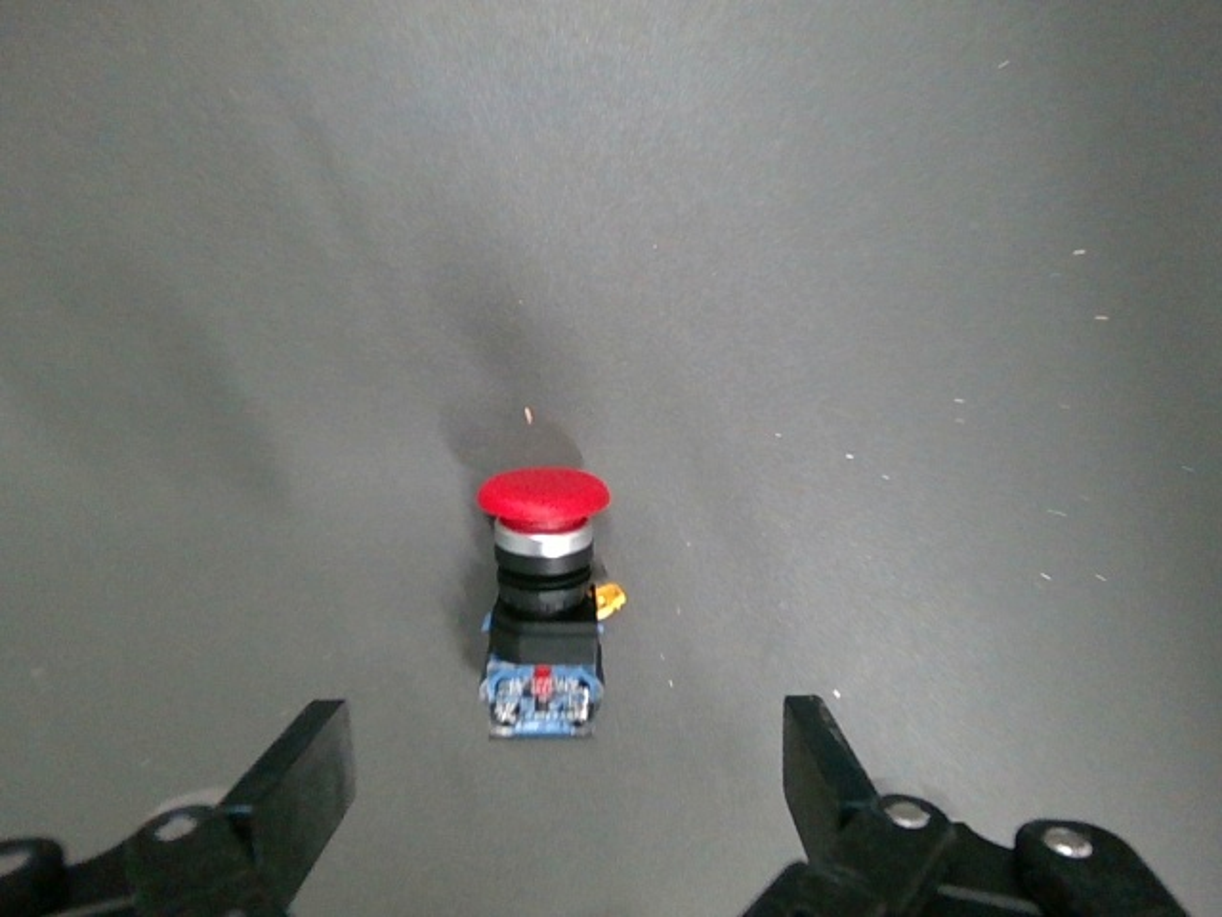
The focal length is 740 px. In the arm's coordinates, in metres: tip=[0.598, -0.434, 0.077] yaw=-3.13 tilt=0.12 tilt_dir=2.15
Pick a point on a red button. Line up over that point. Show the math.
Red button: pixel (543, 608)
Spot straight below the gripper: (569, 645)
Error right in the image ≈ -0.008 m
Error up in the image ≈ 0.012 m
Image right, in the arm's axes = (cos(yaw), sin(yaw)) = (cos(-3.13), sin(-3.13)) = (-1.000, -0.012)
Image up, in the arm's axes = (-sin(yaw), cos(yaw)) = (0.012, -1.000)
Move = error right × image right + error up × image up = -0.008 × (-1.000, -0.012) + 0.012 × (0.012, -1.000) = (0.008, -0.012) m
New position = tip + move = (0.598, -0.434) + (0.008, -0.012) = (0.606, -0.446) m
Distance to move = √(0.008² + (-0.012)²) = 0.014 m
Already lined up (within 0.02 m)? 0.014 < 0.02, so yes
